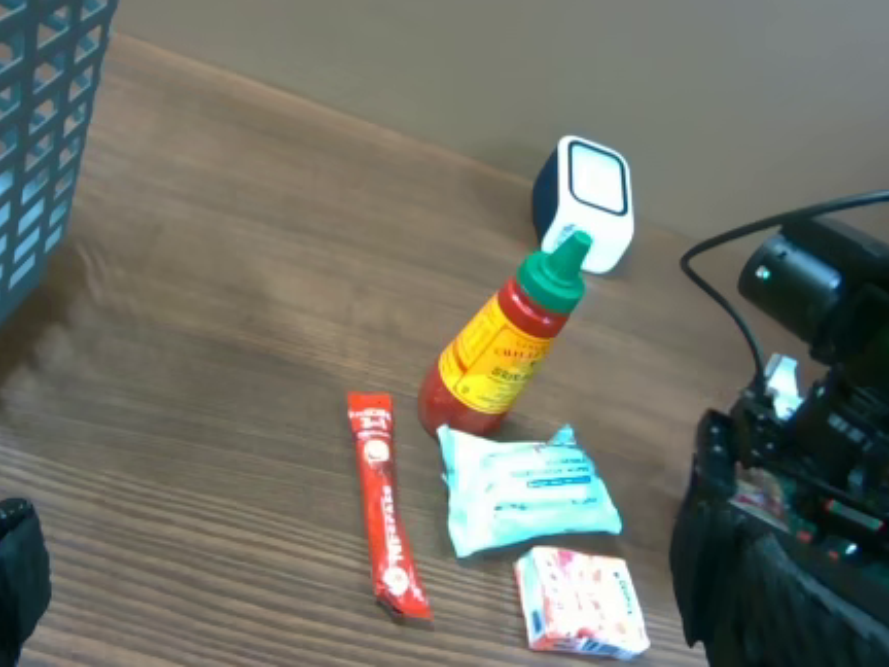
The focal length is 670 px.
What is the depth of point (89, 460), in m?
0.382
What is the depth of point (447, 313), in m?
0.582
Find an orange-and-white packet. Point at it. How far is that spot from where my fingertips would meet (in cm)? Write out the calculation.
Where the fingertips would meet: pixel (362, 535), depth ≈ 9.5 cm
Orange-and-white packet: pixel (577, 585), depth ≈ 40.7 cm
Ahead = object depth − fingertip depth = 40.7 − 9.5 = 31.2 cm
Right of the fingertips ≈ 12.8 cm
Down from the fingertips ≈ 14.2 cm
Distance = √(ahead² + right² + down²) = √(31.2² + 12.8² + 14.2²) = 36.6 cm
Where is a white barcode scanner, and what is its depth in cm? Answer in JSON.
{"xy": [581, 190], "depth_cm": 68.4}
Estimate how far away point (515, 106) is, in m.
0.753
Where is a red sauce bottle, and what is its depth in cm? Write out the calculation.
Location: (488, 361)
Edges: (480, 313), (542, 357)
Apparent span = √((542 − 480)² + (357 − 313)²) = 76 px
Actual span ≈ 4.8 cm
Depth = focal length × actual span / apparent span = 670 × 4.8 / 76 = 42.3 cm
